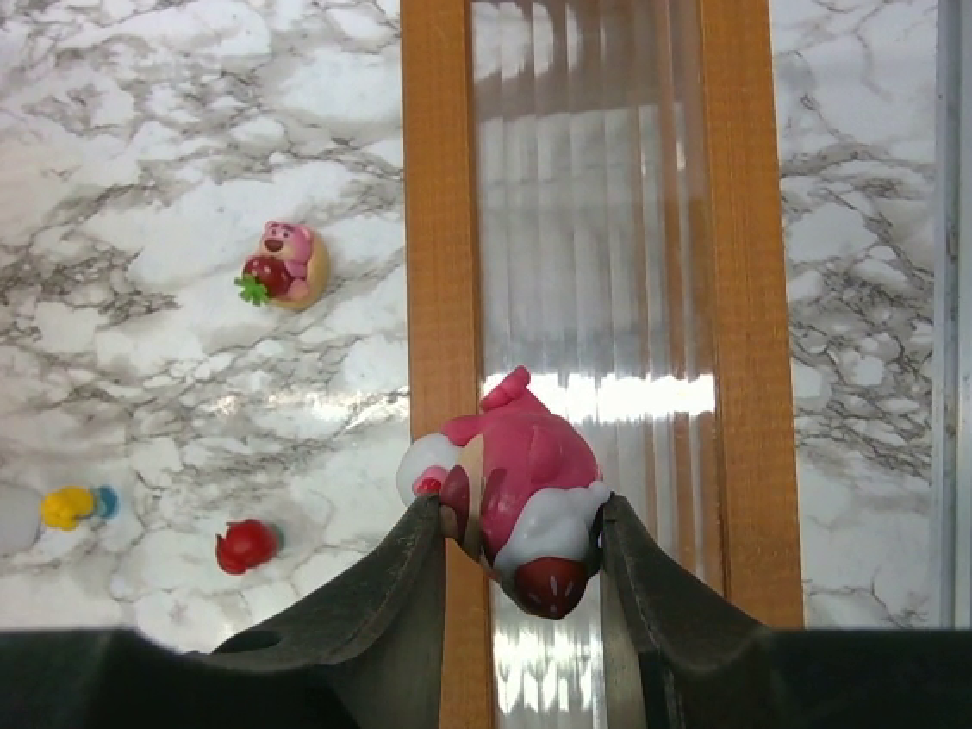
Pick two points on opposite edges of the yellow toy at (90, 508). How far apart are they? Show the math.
Actual size ≈ 5.7 cm
Edge pixels: (42, 508), (118, 508)
Apparent size = 118 − 42 = 76 px
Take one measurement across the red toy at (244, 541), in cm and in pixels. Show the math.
Actual size ≈ 3.2 cm
Edge pixels: (235, 522), (257, 564)
Apparent size = √((257 − 235)² + (564 − 522)²) = 47 px
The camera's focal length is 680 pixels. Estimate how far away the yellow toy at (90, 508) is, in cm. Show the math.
Depth = focal length × actual size ÷ apparent size = 680 × 5.7 ÷ 76 = 51.0 cm
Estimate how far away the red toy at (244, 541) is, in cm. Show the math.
Depth = focal length × actual size ÷ apparent size = 680 × 3.2 ÷ 47 = 46.3 cm
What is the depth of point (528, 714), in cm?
19.5
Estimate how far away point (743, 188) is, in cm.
18.4
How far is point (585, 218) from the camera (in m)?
0.196
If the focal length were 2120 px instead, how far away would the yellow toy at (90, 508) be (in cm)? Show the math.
Depth = focal length × actual size ÷ apparent size = 2120 × 5.7 ÷ 76 = 159.0 cm
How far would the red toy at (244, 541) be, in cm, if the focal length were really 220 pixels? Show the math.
Depth = focal length × actual size ÷ apparent size = 220 × 3.2 ÷ 47 = 15.0 cm
